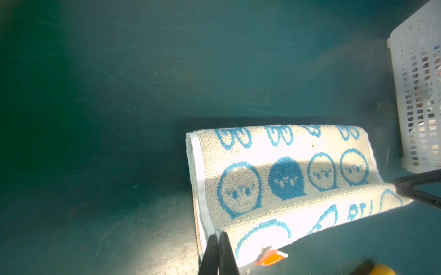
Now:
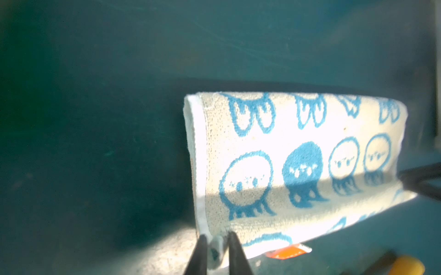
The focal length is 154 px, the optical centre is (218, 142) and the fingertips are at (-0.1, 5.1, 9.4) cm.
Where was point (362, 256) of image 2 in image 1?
[341, 265]
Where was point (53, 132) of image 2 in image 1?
[98, 173]
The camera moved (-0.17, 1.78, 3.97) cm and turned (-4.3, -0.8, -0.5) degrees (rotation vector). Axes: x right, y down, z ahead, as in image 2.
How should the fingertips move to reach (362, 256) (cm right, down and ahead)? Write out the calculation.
Same point in image 1: (341, 265)
Lens distortion: small
With the camera's turn undone = (341, 265) rotated by (4.3, 0.8, 0.5) degrees = (337, 249)
Shift in x = 337 − 362 = -25 px
Pixels from centre = 337 − 218 = 119 px
Depth = (focal length × move right − pixels from centre × move ahead) / shift = (154 × (-0.17) − 119 × 3.97) / (-25) = (-26.18 − 472.43) / (-25) = -498.61 / (-25) = 19.9 cm
Right of the camera ≈ 18.7 cm
Down from the camera ≈ 13.7 cm
From the fingertips = (right, down, depth) − fingertips = (18.7, 13.7, 19.9) − (-0.1, 5.1, 9.4) = (18.8, 8.6, 10.5) cm
Would closing now pinch that exact spot? no
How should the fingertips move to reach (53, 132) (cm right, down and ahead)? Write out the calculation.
Same point in image 1: (98, 173)
Lens distortion: small
With the camera's turn undone = (98, 173) rotated by (4.3, 0.8, 0.5) degrees = (103, 160)
Shift in x = 103 − 53 = 50 px
Pixels from centre = 103 − 218 = -115 px
Depth = (focal length × move right − pixels from centre × move ahead) / shift = (154 × (-0.17) − (-115) × 3.97) / 50 = (-26.18 − (-456.55)) / 50 = 430.37 / 50 = 8.6 cm
Right of the camera = (x − centre x) × depth / focal length = (53 − 218) × 8.6 / 154 = -9.2 cm
Down from the camera = (y − centre y) × depth / focal length = (132 − 142) × 8.6 / 154 = -0.6 cm
From the fingertips = (right, down, depth) − fingertips = (-9.2, -0.6, 8.6) − (-0.1, 5.1, 9.4) = (-9.1, -5.7, -0.8) cm
Would closing now pinch that exact spot? no
